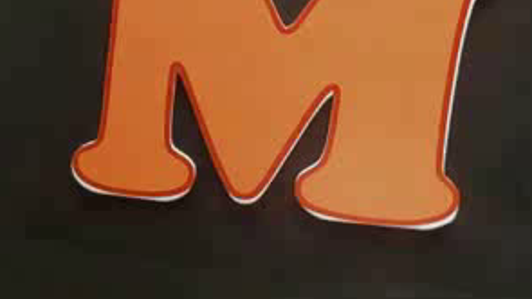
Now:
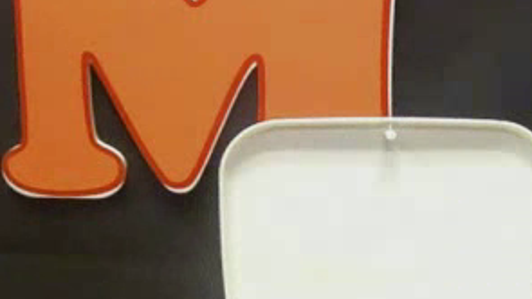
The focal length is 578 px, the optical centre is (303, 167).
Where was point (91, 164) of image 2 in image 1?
[161, 168]
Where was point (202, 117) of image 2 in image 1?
[275, 137]
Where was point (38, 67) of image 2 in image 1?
[126, 70]
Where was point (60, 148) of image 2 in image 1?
[133, 149]
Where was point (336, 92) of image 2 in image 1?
[399, 128]
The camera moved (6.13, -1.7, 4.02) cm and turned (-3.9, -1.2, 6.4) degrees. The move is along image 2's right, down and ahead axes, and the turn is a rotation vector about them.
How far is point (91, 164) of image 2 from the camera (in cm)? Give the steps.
In image 1: (161, 168)
Lens distortion: too large to triangulate
Estimated depth ≈ 46.4 cm
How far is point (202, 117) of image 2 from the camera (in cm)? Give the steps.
In image 1: (275, 137)
Lens distortion: too large to triangulate
Estimated depth ≈ 45.5 cm
